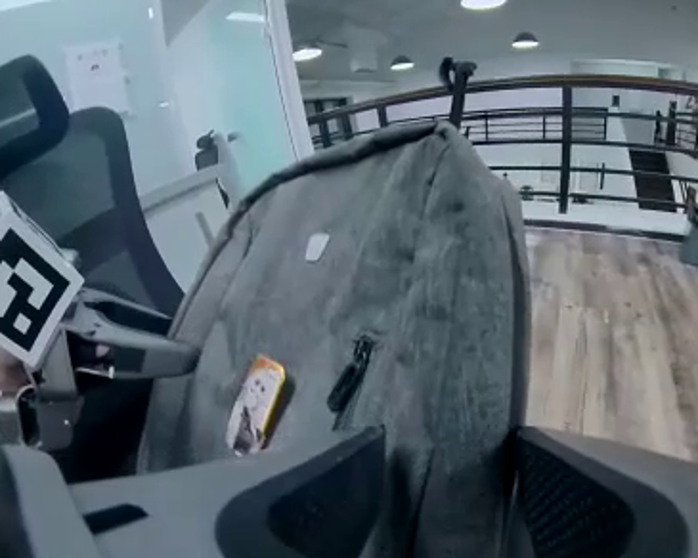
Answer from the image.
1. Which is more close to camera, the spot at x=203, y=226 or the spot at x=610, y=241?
The spot at x=203, y=226.
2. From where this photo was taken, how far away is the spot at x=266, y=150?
8.9ft.
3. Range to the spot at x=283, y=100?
7.7ft.
